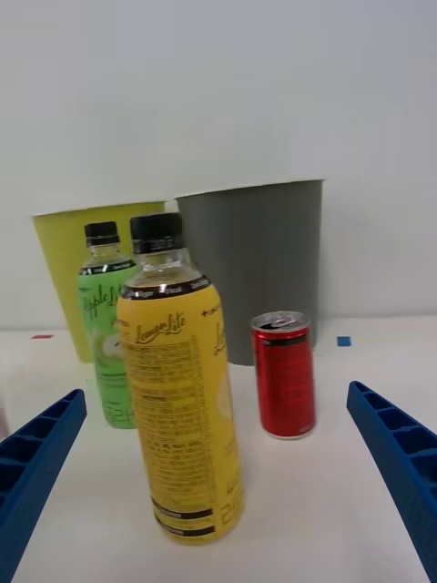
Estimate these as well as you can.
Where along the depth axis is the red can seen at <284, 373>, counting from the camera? 11.9 inches
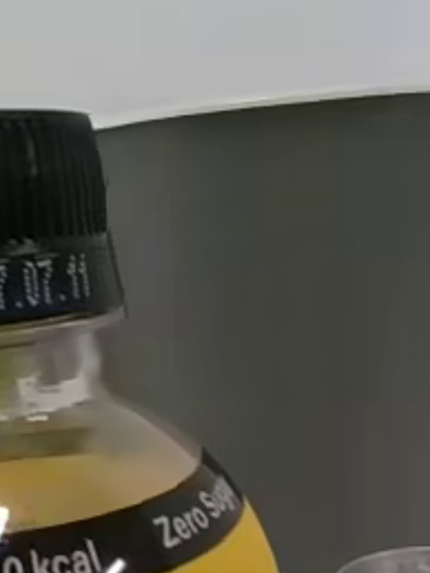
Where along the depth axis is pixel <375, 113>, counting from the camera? 11.9 inches
